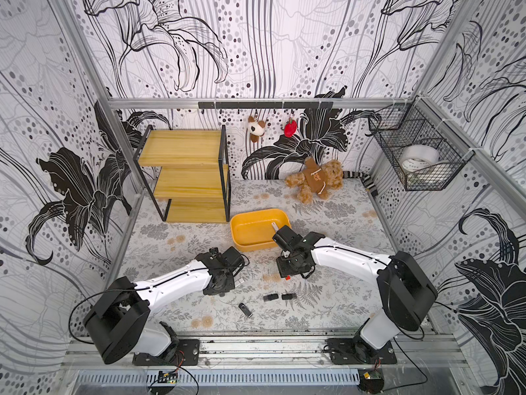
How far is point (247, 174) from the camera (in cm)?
125.4
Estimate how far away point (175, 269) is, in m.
0.941
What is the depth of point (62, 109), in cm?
72.7
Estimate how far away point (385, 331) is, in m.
0.561
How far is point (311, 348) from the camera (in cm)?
76.3
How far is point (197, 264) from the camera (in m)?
0.591
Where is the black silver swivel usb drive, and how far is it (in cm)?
(247, 312), 82.5 cm
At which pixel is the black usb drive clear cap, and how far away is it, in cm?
(267, 298), 86.0 cm
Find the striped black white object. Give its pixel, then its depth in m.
(367, 180), 1.231 m
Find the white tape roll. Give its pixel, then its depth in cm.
(419, 156), 74.1 cm
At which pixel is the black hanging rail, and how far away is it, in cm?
(322, 105), 92.7 cm
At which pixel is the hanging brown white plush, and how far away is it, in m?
(256, 129), 0.962 m
